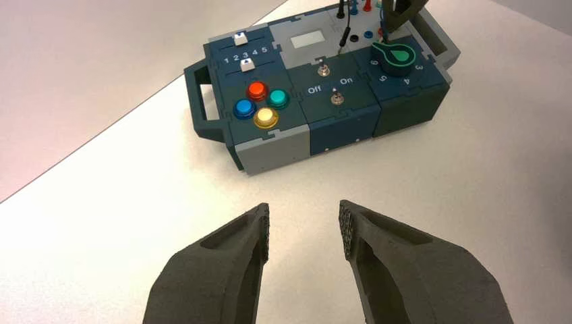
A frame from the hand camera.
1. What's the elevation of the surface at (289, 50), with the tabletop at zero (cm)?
8.5 cm
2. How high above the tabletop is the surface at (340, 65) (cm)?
8.5 cm
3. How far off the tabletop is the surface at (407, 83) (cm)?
8.6 cm
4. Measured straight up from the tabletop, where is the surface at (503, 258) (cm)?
0.0 cm
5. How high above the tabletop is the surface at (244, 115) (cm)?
9.0 cm
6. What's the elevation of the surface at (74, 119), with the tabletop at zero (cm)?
5.3 cm
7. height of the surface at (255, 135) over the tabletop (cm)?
8.6 cm
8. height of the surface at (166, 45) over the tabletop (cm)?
7.1 cm
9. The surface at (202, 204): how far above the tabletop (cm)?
0.0 cm
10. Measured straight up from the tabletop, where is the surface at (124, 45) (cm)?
10.9 cm
